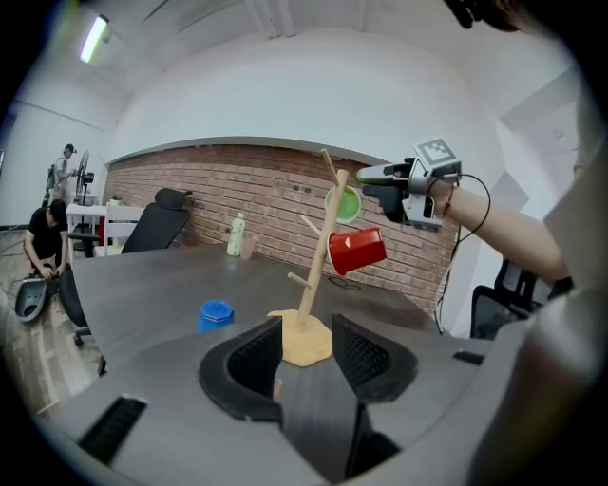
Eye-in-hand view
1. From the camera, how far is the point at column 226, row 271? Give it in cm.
Seen from the camera, the point at column 226, row 271 lies at a depth of 49.3 centimetres.
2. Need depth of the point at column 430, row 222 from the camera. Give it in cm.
Seen from the camera, the point at column 430, row 222 lies at a depth of 18.2 centimetres.
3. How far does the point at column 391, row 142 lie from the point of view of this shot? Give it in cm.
Measured from the camera, the point at column 391, row 142 is 60.1 centimetres away.
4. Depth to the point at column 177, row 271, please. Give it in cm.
The point at column 177, row 271 is at a depth of 36.8 centimetres.
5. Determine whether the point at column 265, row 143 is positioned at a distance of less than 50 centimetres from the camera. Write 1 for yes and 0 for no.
0
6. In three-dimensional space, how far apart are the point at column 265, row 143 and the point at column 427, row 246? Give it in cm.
A straight line from the point at column 265, row 143 to the point at column 427, row 246 would be 118.6 centimetres long.
